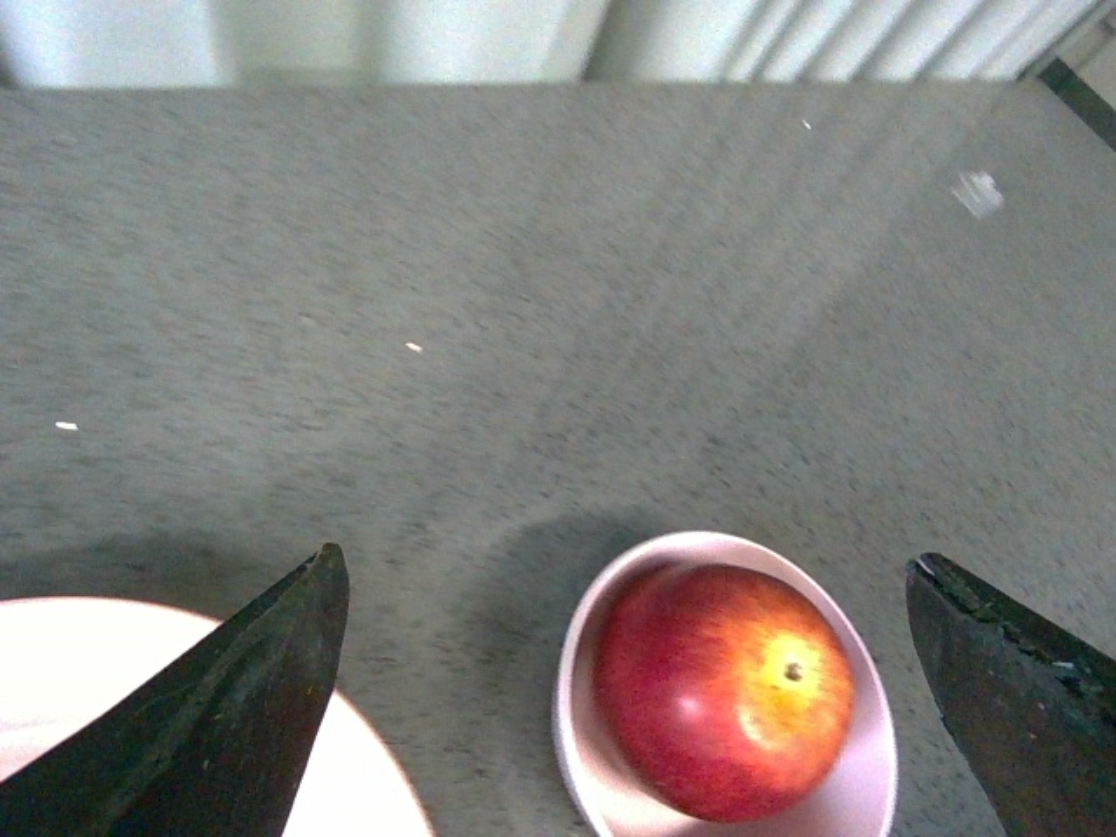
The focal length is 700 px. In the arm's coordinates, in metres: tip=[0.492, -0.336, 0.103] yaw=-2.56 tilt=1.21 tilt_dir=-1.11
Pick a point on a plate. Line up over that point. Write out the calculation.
Plate: pixel (75, 654)
Where the gripper would land: (418, 786)
Error right in the image: about -0.102 m
Error up in the image: about 0.023 m
Image right, in the arm's axes = (cos(yaw), sin(yaw)) = (cos(-2.56), sin(-2.56)) = (-0.836, -0.549)
Image up, in the arm's axes = (-sin(yaw), cos(yaw)) = (0.549, -0.836)
Move = error right * image right + error up * image up = -0.102 * (-0.836, -0.549) + 0.023 * (0.549, -0.836) = (0.098, 0.037) m
Target = tip + move = (0.492, -0.336) + (0.098, 0.037) = (0.590, -0.299) m
Distance to move = sqrt(0.098^2 + 0.037^2) = 0.105 m
Lined up already (within 0.02 m)? 0.105 >= 0.02, so no
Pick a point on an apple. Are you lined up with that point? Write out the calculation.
Apple: pixel (722, 675)
Where the gripper would land: (418, 786)
Error right in the image: about 0.071 m
Error up in the image: about 0.021 m
Image right, in the arm's axes = (cos(yaw), sin(yaw)) = (cos(-2.56), sin(-2.56)) = (-0.836, -0.549)
Image up, in the arm's axes = (-sin(yaw), cos(yaw)) = (0.549, -0.836)
Move = error right * image right + error up * image up = 0.071 * (-0.836, -0.549) + 0.021 * (0.549, -0.836) = (-0.048, -0.057) m
Target = tip + move = (0.492, -0.336) + (-0.048, -0.057) = (0.444, -0.393) m
Distance to move = sqrt((-0.048)^2 + (-0.057)^2) = 0.075 m
Lined up (within 0.02 m)? 0.075 >= 0.02, so no
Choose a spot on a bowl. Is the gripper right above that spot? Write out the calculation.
Bowl: pixel (850, 802)
Where the gripper would land: (418, 786)
Error right in the image: about 0.131 m
Error up in the image: about -0.002 m
Image right, in the arm's axes = (cos(yaw), sin(yaw)) = (cos(-2.56), sin(-2.56)) = (-0.836, -0.549)
Image up, in the arm's axes = (-sin(yaw), cos(yaw)) = (0.549, -0.836)
Move = error right * image right + error up * image up = 0.131 * (-0.836, -0.549) + (-0.002) * (0.549, -0.836) = (-0.111, -0.070) m
Target = tip + move = (0.492, -0.336) + (-0.111, -0.070) = (0.381, -0.406) m
Distance to move = sqrt((-0.111)^2 + (-0.070)^2) = 0.131 m
Lined up (within 0.02 m)? 0.131 >= 0.02, so no
